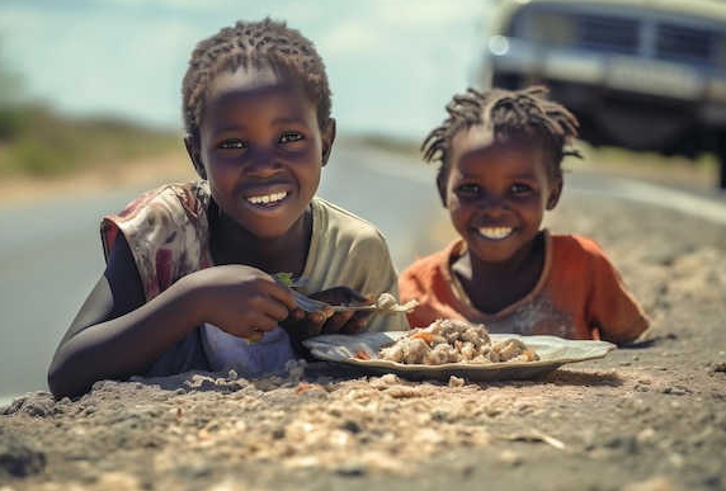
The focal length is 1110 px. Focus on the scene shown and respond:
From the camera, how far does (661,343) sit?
4.88 metres

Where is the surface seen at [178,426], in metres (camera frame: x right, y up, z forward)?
(-0.45, -0.45, 2.72)

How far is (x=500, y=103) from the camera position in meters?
5.07

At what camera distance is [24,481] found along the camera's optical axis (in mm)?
2367

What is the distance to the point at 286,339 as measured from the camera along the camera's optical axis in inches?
151

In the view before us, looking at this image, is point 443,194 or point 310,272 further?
point 443,194

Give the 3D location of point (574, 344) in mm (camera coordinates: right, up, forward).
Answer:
(727, -340, 3820)

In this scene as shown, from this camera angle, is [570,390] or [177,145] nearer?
[570,390]

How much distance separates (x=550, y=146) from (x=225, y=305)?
2242mm

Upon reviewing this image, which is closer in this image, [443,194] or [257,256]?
[257,256]

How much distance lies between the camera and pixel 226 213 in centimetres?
385

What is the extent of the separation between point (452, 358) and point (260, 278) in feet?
2.28

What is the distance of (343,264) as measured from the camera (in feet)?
13.4

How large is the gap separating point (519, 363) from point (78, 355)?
1354 millimetres

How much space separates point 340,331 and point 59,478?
163cm

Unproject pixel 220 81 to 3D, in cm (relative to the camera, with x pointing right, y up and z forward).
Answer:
(-48, 55, 373)

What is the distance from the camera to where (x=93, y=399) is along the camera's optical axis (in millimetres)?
3160

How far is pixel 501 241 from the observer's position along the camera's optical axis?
15.8 feet

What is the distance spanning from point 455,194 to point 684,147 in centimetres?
952

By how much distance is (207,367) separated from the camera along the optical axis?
3.80 meters

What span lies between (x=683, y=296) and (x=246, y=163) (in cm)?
346

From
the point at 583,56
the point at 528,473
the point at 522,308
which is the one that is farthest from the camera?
the point at 583,56

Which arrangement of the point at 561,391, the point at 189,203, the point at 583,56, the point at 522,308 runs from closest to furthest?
1. the point at 561,391
2. the point at 189,203
3. the point at 522,308
4. the point at 583,56
